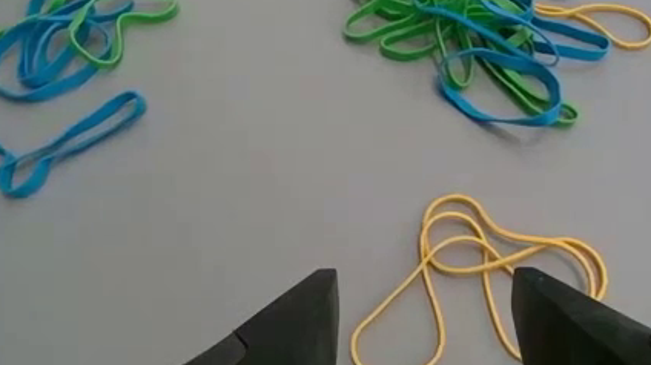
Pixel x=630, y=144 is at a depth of 23.4 centimeters.
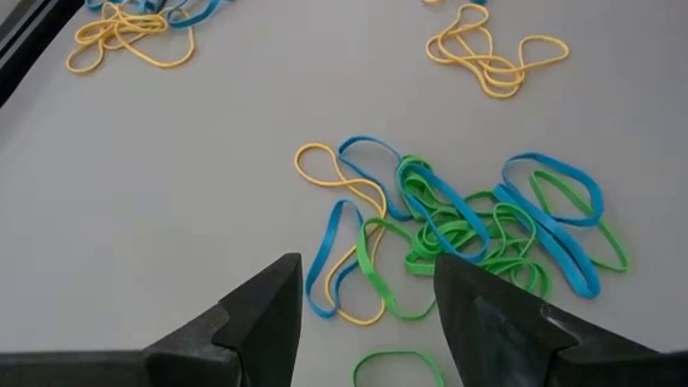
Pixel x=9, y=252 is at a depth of 24.6 centimeters.
